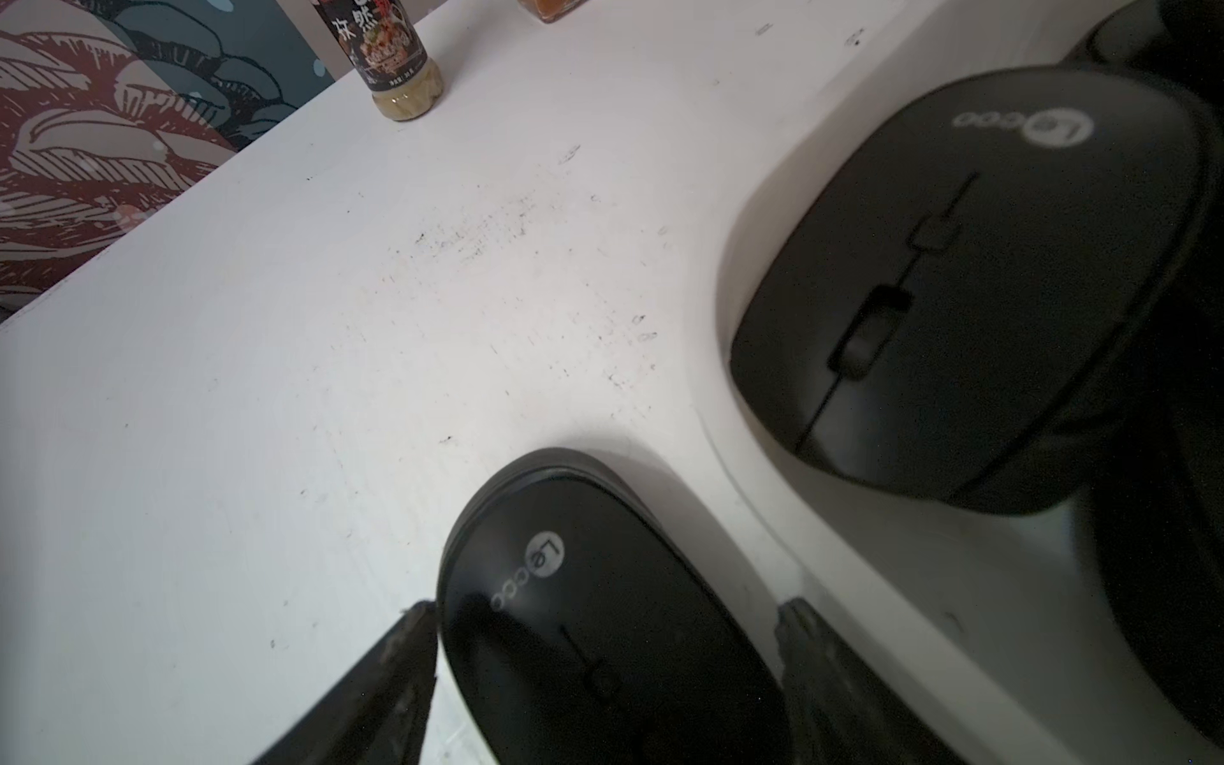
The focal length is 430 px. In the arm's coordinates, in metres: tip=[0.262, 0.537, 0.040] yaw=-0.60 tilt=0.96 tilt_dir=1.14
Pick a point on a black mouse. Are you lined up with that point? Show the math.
Black mouse: at (596, 630)
Spot straight below the gripper: (610, 622)
Gap right in the image ≈ -0.002 m
Gap up in the image ≈ -0.001 m
Image right, in the arm's axes = (cos(yaw), sin(yaw)) = (cos(-0.60), sin(-0.60)) = (0.825, -0.565)
Image up, in the arm's axes = (-sin(yaw), cos(yaw)) = (0.565, 0.825)
Move = gap right · image right + gap up · image up = -0.002 · (0.825, -0.565) + (-0.001) · (0.565, 0.825) = (-0.002, 0.000) m
Target = tip + move = (0.262, 0.537) + (-0.002, 0.000) = (0.260, 0.537) m
Length of the move = √((-0.002)² + 0.000²) = 0.002 m
Lined up (within 0.02 m)? 0.002 < 0.02, so yes
